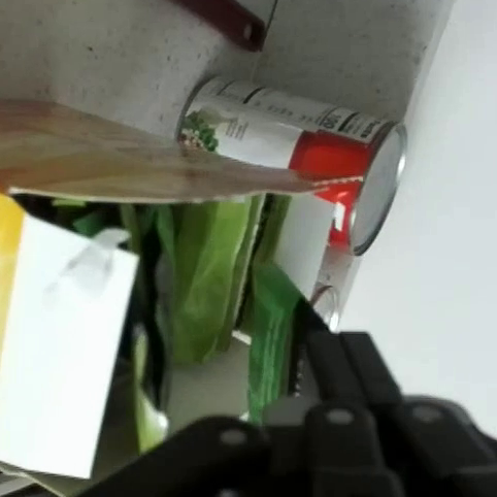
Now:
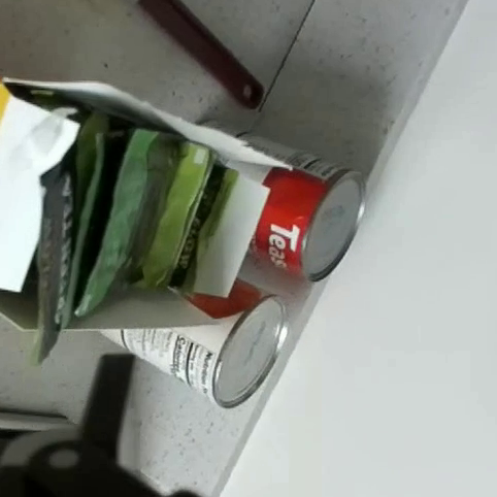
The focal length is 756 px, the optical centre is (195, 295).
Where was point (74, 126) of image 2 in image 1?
[131, 259]
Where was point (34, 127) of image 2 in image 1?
[70, 261]
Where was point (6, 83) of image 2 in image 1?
[15, 194]
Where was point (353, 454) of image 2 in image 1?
hidden
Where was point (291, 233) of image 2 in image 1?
[335, 212]
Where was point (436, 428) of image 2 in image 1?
out of view
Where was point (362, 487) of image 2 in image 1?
hidden
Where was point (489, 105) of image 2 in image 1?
out of view
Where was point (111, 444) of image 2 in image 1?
on the gripper
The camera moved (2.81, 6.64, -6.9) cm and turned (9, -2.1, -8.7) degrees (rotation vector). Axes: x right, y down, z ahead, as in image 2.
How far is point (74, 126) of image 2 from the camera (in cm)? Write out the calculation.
In image 1: (131, 259)
Lens distortion: small
Without the rotation = (131, 259) rotated by (-9, 2.1, 8.7) degrees = (156, 370)
Disparity in y = 370 - 126 = 244 px
Pixels from centre = 370 - 295 = 75 px
Depth = (focal length * move down - pixels from centre * move ahead) / disparity = (756 * 6.64 - 75 * (-6.9)) / 244 = (5019.84 - (-517.5)) / 244 = 5537.34 / 244 = 22.7 cm
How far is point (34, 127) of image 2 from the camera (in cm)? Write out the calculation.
In image 1: (70, 261)
Lens distortion: small
Without the rotation = (70, 261) rotated by (-9, 2.1, 8.7) degrees = (95, 363)
Disparity in y = 363 - 127 = 236 px
Pixels from centre = 363 - 295 = 68 px
Depth = (focal length * move down - pixels from centre * move ahead) / disparity = (756 * 6.64 - 68 * (-6.9)) / 236 = (5019.84 - (-469.2)) / 236 = 5489.04 / 236 = 23.3 cm
